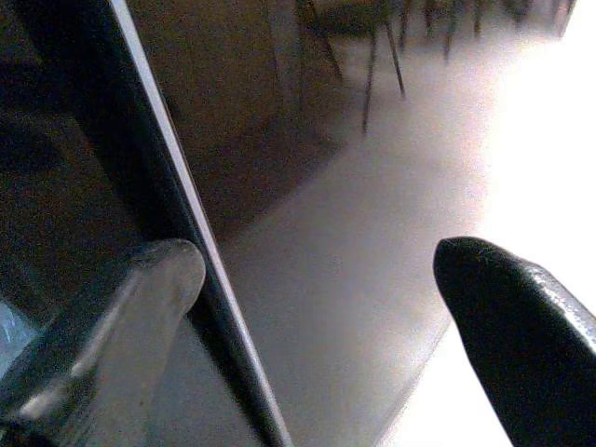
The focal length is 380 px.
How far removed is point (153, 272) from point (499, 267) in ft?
0.232

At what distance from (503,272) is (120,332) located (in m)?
0.073

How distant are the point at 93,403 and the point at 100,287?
19 millimetres

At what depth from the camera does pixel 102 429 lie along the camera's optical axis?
64mm

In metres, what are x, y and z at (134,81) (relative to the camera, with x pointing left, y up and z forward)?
(0.049, 0.041, 0.113)

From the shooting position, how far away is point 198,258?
0.097m

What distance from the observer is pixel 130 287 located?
6.7 centimetres

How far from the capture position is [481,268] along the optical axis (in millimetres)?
82

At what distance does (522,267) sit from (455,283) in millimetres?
19

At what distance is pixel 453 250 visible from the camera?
4.06 inches

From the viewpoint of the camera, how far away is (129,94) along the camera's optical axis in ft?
0.376

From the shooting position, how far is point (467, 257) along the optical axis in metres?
0.092

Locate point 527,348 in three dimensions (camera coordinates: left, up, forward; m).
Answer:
(-0.040, -0.023, 0.066)

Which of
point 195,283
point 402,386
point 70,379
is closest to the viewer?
point 70,379

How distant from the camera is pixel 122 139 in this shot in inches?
4.68

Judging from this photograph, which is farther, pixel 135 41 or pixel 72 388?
pixel 135 41

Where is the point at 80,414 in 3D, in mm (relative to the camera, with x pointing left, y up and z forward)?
(35, -32, 61)

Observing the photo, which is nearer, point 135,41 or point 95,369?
point 95,369

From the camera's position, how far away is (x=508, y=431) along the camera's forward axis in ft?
0.253

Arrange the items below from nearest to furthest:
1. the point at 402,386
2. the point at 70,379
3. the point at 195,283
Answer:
the point at 70,379 → the point at 195,283 → the point at 402,386

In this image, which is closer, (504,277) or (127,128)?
(504,277)

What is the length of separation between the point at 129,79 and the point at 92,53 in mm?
11

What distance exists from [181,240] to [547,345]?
7.8cm
